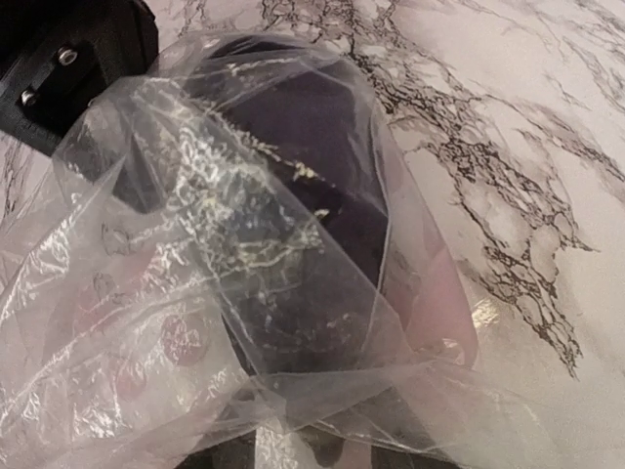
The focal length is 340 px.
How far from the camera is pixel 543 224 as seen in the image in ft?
0.412

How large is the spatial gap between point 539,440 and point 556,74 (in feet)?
0.656

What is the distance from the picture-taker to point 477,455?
98 mm

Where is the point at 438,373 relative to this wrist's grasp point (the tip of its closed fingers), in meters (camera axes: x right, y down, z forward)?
(0.050, 0.002, 0.020)

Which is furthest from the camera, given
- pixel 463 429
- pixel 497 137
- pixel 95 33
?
pixel 497 137

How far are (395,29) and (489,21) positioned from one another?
7.2cm

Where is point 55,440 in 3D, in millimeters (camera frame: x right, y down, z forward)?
(-136, 114, 124)

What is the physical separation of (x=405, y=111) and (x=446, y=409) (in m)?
0.140

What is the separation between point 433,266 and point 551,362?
67 millimetres

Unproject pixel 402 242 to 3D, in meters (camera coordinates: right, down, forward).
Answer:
(0.039, 0.004, 0.131)

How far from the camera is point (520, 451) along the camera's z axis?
0.094 meters

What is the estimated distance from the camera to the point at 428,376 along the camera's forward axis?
0.375 ft

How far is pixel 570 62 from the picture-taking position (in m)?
0.154

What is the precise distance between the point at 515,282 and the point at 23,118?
199mm

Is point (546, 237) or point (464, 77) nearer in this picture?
point (546, 237)

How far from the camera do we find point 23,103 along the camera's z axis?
8.3 cm

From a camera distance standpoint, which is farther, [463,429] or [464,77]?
[464,77]

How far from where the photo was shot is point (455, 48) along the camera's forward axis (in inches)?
6.83

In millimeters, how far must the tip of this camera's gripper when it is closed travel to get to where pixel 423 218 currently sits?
88

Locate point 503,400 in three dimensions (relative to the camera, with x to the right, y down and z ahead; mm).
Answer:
(78, 65, 104)

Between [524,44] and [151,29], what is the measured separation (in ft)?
0.718

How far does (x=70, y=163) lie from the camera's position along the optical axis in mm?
97

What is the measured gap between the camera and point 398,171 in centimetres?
14.7

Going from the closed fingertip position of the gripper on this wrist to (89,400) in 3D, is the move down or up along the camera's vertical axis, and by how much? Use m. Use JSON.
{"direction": "down", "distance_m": 0.030}

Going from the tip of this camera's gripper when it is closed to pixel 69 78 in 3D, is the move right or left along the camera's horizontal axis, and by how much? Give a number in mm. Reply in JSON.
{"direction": "left", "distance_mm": 84}

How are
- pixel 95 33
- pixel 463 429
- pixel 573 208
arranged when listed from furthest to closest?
pixel 573 208, pixel 463 429, pixel 95 33

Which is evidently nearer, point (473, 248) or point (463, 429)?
point (463, 429)
